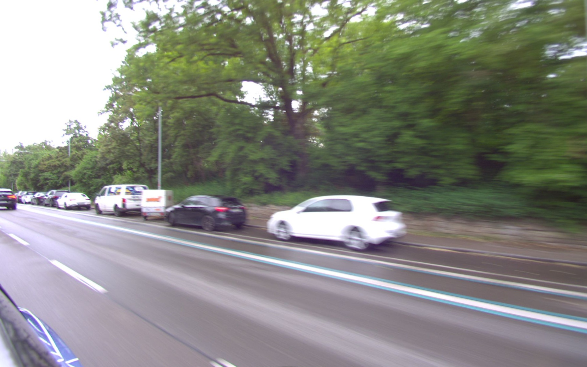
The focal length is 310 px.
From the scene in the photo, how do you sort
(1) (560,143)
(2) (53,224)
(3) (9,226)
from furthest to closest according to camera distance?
(2) (53,224) → (3) (9,226) → (1) (560,143)

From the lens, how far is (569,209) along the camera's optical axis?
333 inches

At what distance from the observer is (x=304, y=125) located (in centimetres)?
1930

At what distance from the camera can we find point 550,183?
8220mm

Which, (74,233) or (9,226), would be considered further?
(9,226)

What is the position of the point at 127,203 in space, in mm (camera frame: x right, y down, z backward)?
(-10020, 1285, -18877)

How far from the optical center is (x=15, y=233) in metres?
11.0

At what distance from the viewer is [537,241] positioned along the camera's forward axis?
8730mm

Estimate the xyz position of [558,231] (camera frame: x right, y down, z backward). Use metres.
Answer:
(7.51, 1.31, -8.51)

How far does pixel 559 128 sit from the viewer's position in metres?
8.35

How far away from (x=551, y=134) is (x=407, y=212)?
4.65 m

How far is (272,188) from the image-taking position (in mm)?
19013

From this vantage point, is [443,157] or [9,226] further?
[9,226]

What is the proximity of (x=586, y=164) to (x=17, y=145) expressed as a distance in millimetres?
92190

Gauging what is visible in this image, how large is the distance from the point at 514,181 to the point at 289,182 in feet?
35.5

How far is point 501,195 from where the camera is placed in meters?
9.52

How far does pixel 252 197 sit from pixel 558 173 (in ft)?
43.9

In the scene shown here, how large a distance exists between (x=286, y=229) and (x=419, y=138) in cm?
607

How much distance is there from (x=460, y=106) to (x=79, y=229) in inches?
608

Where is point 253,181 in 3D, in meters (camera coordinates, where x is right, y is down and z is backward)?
(-1.98, -0.04, -16.94)

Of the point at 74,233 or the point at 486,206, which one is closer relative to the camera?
the point at 486,206

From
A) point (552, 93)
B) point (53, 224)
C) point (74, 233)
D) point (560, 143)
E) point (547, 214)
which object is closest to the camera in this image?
point (560, 143)

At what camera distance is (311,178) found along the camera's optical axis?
18.4 metres
